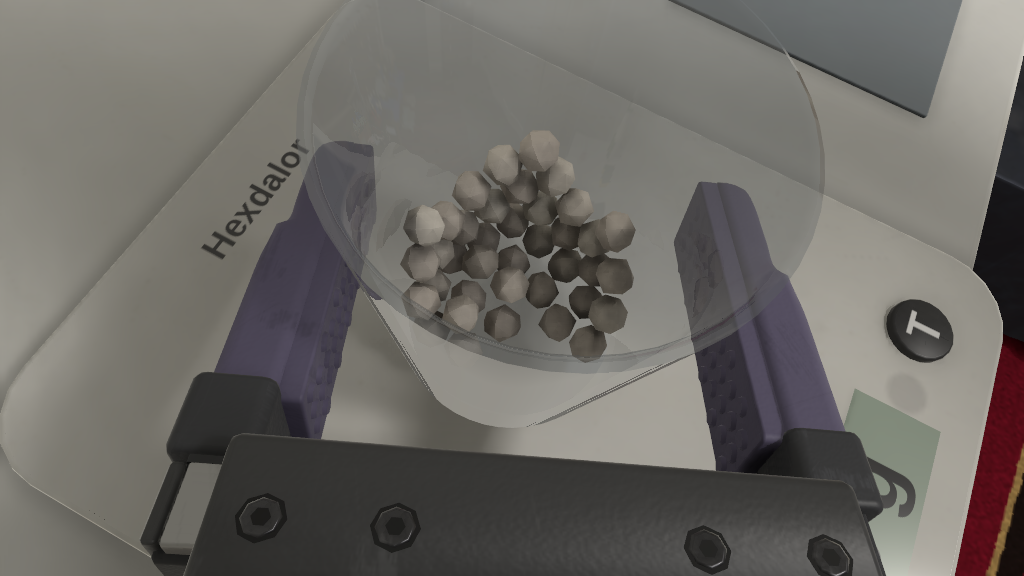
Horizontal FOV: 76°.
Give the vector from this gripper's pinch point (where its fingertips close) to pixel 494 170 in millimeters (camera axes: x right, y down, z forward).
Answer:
(-8, -6, 4)

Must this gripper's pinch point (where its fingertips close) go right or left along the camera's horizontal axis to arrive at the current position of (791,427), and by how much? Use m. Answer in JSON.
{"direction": "right", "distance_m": 0.034}

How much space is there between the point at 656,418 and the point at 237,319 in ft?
0.36

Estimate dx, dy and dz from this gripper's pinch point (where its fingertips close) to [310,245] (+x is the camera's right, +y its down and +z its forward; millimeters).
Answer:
(-35, 12, -28)

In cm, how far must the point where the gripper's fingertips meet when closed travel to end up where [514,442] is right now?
6.3

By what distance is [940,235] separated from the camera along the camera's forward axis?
0.711ft

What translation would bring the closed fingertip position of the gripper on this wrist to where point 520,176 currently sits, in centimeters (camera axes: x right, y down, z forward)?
(-0.2, -0.5, 1.0)

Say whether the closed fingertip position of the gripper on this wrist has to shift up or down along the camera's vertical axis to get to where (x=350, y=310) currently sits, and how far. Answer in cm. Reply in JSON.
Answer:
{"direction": "down", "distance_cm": 2.2}

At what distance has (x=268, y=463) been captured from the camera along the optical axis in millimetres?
67

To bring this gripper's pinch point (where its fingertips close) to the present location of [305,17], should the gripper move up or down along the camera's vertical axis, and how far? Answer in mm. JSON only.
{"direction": "up", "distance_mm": 74}

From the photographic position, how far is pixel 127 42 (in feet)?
0.70

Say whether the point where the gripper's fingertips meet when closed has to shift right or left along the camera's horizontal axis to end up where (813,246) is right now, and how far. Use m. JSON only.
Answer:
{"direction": "right", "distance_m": 0.083}

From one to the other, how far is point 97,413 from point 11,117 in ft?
0.36

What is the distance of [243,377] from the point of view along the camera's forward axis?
3.22 inches

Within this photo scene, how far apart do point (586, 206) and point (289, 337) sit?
0.238 feet

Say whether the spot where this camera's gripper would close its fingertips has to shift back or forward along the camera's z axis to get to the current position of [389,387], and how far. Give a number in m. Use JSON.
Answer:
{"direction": "forward", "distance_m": 0.032}

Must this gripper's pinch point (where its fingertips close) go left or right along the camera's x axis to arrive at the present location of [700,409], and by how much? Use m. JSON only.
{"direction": "right", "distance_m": 0.044}

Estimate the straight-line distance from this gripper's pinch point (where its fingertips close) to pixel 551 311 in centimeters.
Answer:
3.0

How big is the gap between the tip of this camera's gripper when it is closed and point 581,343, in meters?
0.04

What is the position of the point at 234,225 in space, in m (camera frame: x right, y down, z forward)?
(-0.073, -0.016, 0.172)
